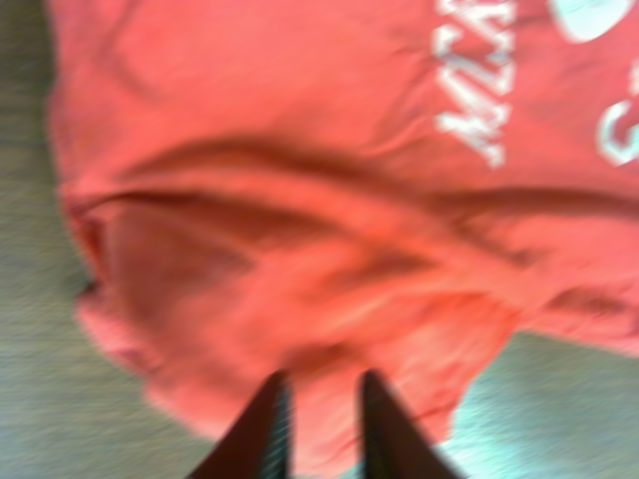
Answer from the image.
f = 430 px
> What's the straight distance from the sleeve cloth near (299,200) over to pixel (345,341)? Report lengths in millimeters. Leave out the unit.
64
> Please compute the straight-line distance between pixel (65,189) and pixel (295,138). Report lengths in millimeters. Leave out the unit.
88
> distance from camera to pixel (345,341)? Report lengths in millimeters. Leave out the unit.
187
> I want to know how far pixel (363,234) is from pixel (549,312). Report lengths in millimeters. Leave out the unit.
121
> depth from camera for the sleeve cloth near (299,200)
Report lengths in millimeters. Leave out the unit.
179
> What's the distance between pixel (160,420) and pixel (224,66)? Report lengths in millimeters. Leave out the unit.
150
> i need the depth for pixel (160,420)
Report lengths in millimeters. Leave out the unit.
189
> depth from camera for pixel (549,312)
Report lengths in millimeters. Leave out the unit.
229
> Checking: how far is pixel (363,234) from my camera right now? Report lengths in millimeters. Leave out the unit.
186
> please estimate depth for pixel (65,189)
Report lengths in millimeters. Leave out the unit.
157
